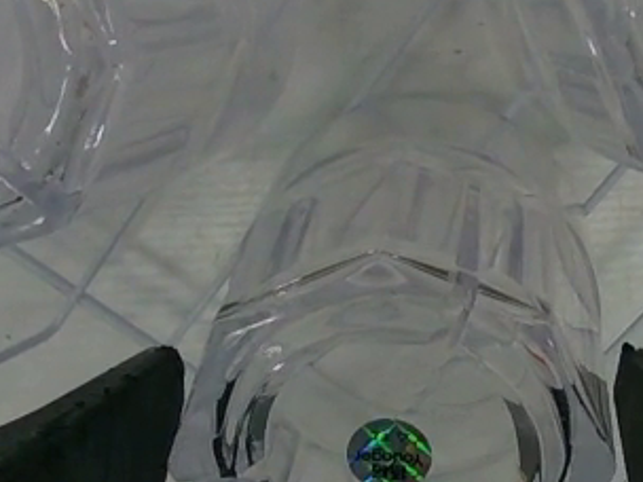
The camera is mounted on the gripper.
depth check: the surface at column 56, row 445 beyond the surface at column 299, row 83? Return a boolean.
False

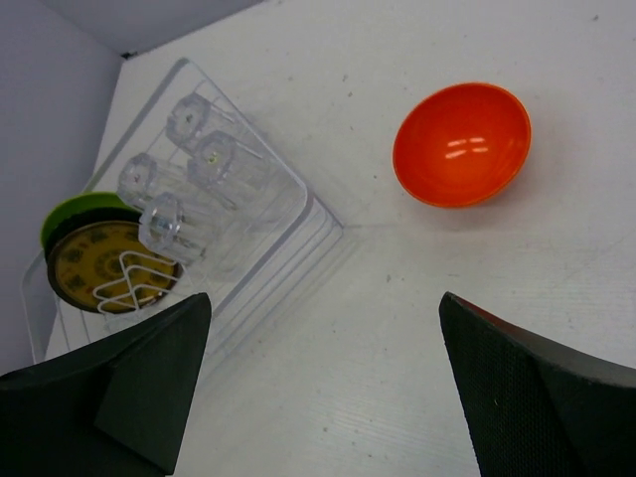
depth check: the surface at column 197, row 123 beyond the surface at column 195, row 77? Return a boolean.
False

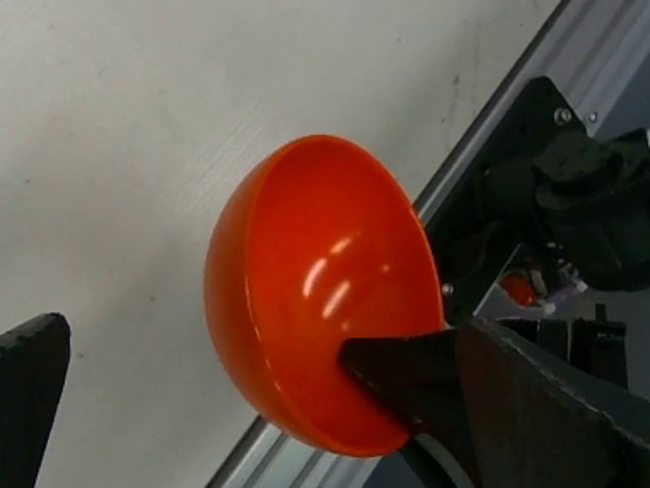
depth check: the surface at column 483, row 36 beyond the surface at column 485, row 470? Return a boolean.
True

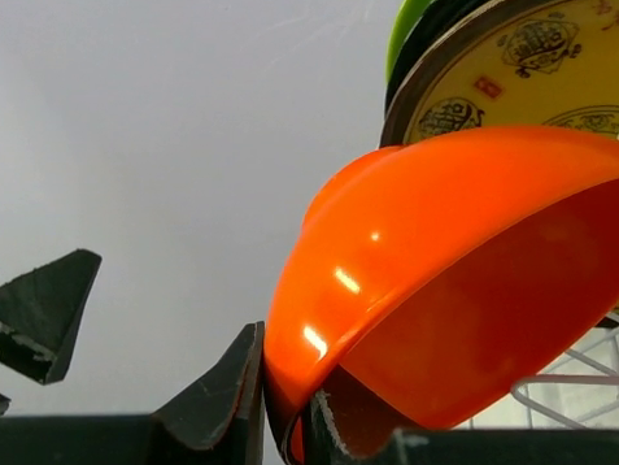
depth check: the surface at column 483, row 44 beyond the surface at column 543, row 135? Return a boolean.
True

